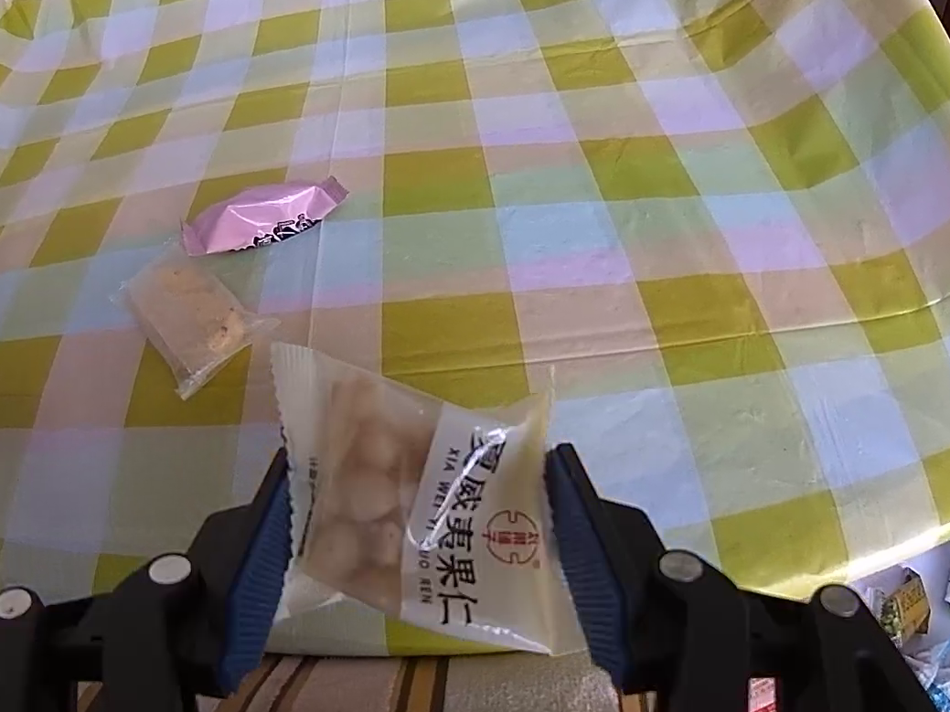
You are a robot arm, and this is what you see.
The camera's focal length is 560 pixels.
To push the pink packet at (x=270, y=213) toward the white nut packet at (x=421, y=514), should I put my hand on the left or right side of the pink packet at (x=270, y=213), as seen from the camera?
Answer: left
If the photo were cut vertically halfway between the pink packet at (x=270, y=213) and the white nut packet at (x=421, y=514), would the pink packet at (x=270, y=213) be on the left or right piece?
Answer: left
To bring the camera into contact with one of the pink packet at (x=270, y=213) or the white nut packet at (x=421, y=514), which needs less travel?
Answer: the white nut packet
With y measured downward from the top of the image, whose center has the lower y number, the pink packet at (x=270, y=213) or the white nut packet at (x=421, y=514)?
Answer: the pink packet
